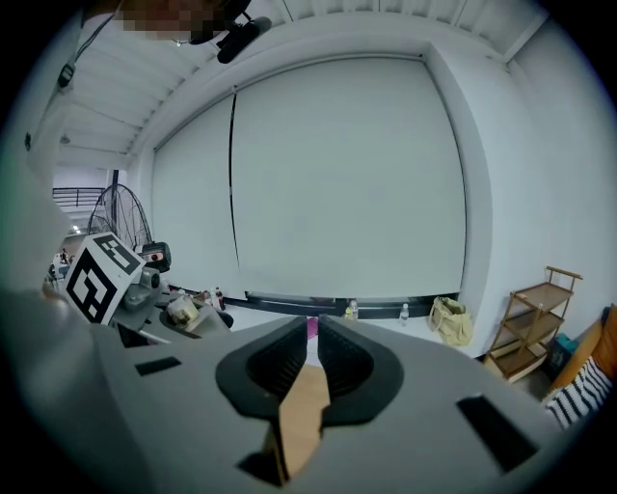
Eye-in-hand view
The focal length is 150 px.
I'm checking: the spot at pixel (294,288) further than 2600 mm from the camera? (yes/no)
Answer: No.
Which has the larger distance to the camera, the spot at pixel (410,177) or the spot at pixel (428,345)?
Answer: I'd go with the spot at pixel (410,177).
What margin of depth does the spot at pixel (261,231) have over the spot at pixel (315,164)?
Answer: 159 mm, approximately.
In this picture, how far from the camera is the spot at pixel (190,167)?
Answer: It's roughly 1198 mm from the lens.
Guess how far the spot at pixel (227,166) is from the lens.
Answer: Roughly 1081 mm from the viewpoint.
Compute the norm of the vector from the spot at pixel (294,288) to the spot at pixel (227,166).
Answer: Around 1187 mm.
